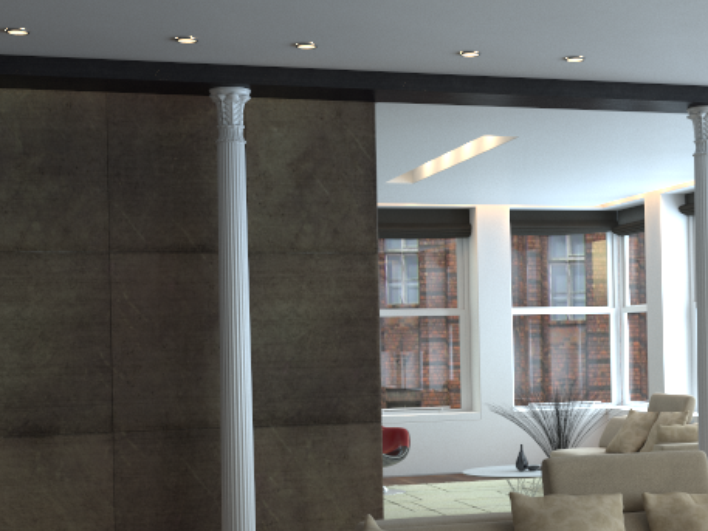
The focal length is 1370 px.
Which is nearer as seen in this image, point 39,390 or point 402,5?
point 402,5

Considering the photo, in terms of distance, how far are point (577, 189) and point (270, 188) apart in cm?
641

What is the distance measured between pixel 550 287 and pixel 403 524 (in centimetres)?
1047

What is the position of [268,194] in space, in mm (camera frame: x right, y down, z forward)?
(-486, -409, 8069)

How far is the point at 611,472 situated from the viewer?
595 cm

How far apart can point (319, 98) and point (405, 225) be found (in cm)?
749

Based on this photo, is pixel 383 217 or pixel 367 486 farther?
pixel 383 217

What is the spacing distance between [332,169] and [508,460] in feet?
26.1

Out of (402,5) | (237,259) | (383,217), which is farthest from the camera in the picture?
(383,217)

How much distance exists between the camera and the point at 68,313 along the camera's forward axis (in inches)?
306

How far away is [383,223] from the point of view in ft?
50.8

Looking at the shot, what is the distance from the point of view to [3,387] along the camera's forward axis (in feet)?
25.2

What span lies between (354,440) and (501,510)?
3.89 metres

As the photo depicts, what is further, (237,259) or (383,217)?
(383,217)

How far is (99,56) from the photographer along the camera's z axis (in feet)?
24.3

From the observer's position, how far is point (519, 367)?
623 inches

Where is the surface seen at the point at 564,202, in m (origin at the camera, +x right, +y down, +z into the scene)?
(2.32, -0.70, 15.07)

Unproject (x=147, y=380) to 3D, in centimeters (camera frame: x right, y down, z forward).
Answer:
(-115, 65, 785)

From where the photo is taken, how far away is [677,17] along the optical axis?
6538 mm

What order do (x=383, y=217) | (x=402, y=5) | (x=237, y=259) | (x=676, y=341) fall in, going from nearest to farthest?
1. (x=402, y=5)
2. (x=237, y=259)
3. (x=676, y=341)
4. (x=383, y=217)

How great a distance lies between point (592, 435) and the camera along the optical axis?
1563 centimetres

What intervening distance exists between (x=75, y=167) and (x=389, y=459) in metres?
6.12

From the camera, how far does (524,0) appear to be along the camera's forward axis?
623cm
